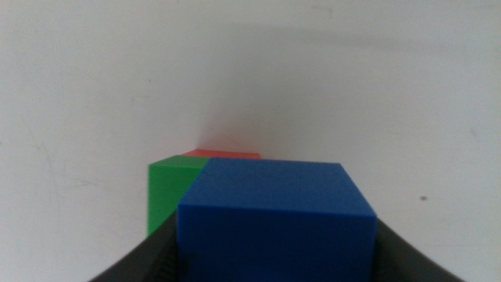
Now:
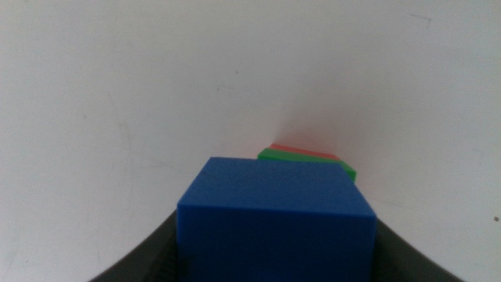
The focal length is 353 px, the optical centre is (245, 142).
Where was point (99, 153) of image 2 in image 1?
[20, 180]
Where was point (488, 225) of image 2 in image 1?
[417, 206]
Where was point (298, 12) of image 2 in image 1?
[205, 14]
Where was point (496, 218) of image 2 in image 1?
[423, 198]
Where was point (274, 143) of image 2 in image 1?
[197, 148]
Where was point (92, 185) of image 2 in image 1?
[18, 212]
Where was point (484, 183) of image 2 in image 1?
[407, 164]
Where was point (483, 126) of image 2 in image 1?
[398, 108]
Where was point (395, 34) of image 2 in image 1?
[303, 25]
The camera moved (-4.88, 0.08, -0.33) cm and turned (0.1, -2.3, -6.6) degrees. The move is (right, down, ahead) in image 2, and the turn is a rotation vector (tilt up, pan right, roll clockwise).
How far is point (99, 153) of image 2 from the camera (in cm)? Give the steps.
In image 1: (20, 180)
Lens distortion: small
With the camera's turn undone = (20, 180) rotated by (-0.1, 2.3, 6.6) degrees = (37, 155)
Parallax in x = 37 - 99 = -62 px
Pixels from centre = 37 - 245 = -208 px
Depth = (focal length * move right - pixels from centre * move ahead) / parallax = (353 * (-4.88) - (-208) * (-0.33)) / (-62) = (-1722.64 - 68.64) / (-62) = -1791.28 / (-62) = 28.9 cm
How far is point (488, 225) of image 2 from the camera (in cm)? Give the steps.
In image 1: (417, 206)
Lens distortion: small
With the camera's turn undone = (417, 206) rotated by (-0.1, 2.3, 6.6) degrees = (426, 229)
Parallax in x = 426 - 488 = -62 px
Pixels from centre = 426 - 245 = 181 px
Depth = (focal length * move right - pixels from centre * move ahead) / parallax = (353 * (-4.88) - 181 * (-0.33)) / (-62) = (-1722.64 - (-59.73)) / (-62) = -1662.91 / (-62) = 26.8 cm
